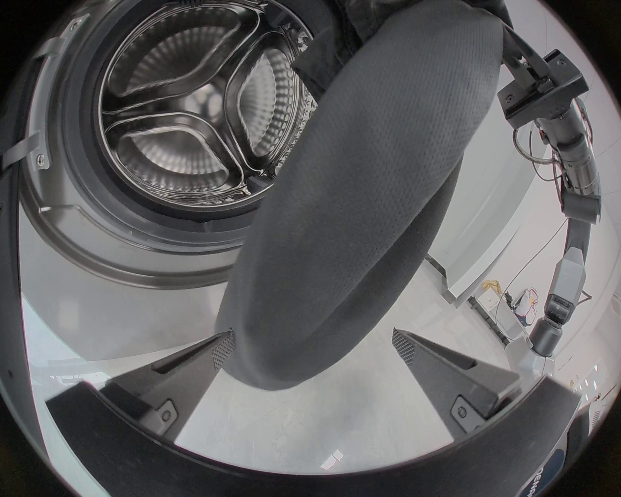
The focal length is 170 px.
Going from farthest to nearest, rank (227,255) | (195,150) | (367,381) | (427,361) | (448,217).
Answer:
(448,217) → (367,381) → (195,150) → (227,255) → (427,361)

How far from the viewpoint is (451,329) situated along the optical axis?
1.040 m

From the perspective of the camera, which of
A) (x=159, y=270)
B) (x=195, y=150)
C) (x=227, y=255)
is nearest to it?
(x=159, y=270)

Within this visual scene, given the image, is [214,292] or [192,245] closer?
[192,245]

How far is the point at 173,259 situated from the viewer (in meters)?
0.182

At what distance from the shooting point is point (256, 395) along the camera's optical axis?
311 millimetres

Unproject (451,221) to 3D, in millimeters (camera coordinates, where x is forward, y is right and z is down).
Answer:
(1765, 1828, -349)

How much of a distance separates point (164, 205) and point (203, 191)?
0.269 metres

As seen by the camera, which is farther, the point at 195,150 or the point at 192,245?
the point at 195,150

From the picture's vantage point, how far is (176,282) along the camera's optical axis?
0.662 ft

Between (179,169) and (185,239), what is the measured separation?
30.1 centimetres

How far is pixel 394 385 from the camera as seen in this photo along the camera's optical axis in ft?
1.570

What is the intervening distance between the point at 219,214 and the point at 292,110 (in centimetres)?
36.6

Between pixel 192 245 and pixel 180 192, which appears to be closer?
pixel 192 245

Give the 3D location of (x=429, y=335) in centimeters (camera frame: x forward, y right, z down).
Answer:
(83.2, 73.8, 54.1)

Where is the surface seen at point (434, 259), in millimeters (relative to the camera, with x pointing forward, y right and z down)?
(2091, 1795, 167)

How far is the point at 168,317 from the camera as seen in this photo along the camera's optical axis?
22.8 centimetres

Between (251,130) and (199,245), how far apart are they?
36.4cm

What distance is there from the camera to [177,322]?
252 millimetres

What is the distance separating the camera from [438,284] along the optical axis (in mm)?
1626

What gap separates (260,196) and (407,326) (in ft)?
3.170

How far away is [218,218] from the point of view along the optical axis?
24.2 cm
